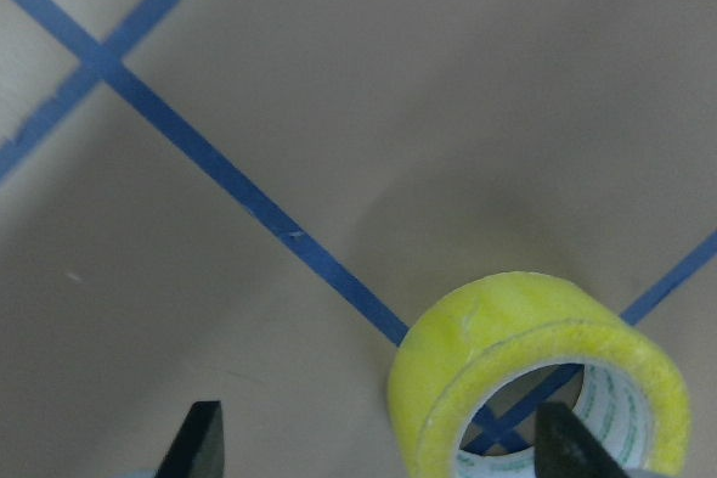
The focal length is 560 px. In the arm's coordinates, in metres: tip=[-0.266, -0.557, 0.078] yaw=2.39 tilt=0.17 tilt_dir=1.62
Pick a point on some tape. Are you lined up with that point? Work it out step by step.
Tape: at (504, 326)
Spot straight below the gripper: (337, 307)
Gap right in the image ≈ 0.059 m
Gap up in the image ≈ 0.004 m
Image right, in the arm's axes = (cos(yaw), sin(yaw)) = (cos(2.39), sin(2.39)) = (-0.731, 0.683)
Image up, in the arm's axes = (-sin(yaw), cos(yaw)) = (-0.683, -0.731)
Move = gap right * image right + gap up * image up = 0.059 * (-0.731, 0.683) + 0.004 * (-0.683, -0.731) = (-0.046, 0.037) m
Target = tip + move = (-0.266, -0.557) + (-0.046, 0.037) = (-0.312, -0.520) m
Distance to move = sqrt((-0.046)^2 + 0.037^2) = 0.059 m
Lined up (within 0.02 m)? 0.059 >= 0.02, so no
